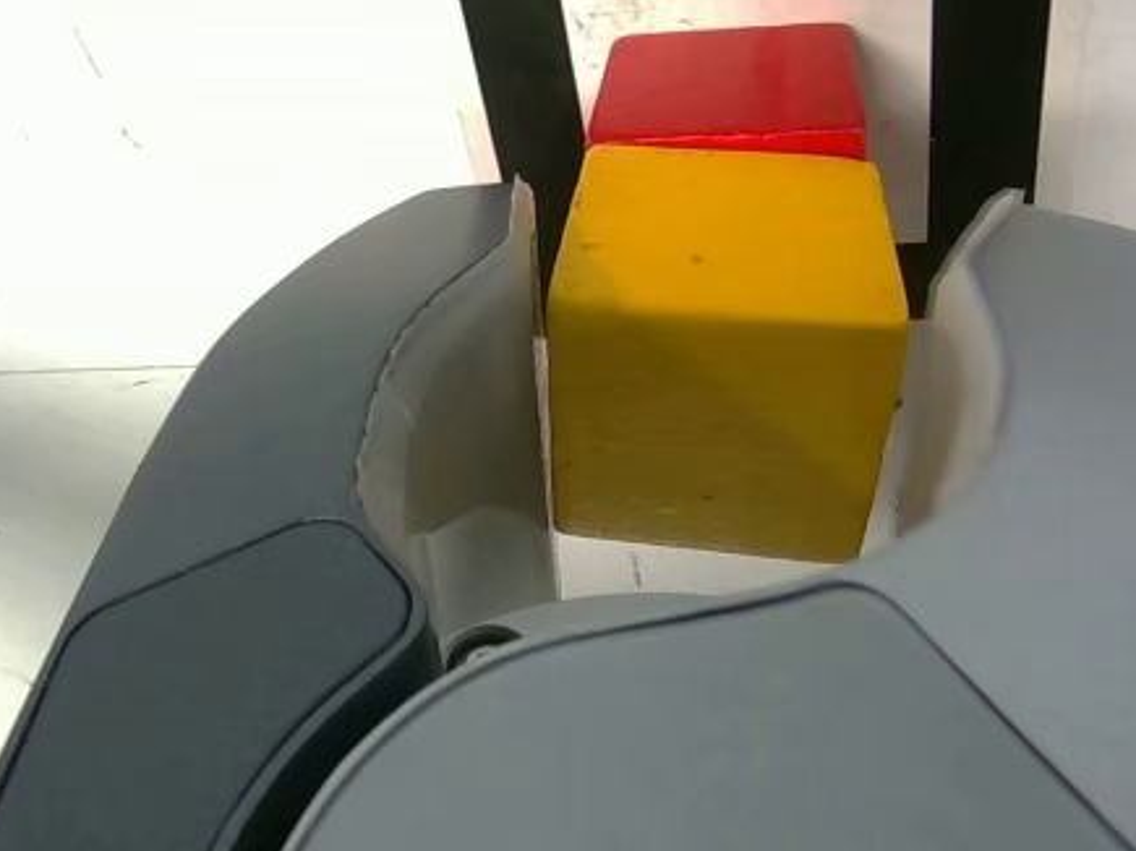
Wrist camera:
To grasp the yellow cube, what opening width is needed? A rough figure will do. 39 mm.
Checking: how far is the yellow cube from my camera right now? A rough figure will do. 114 mm.
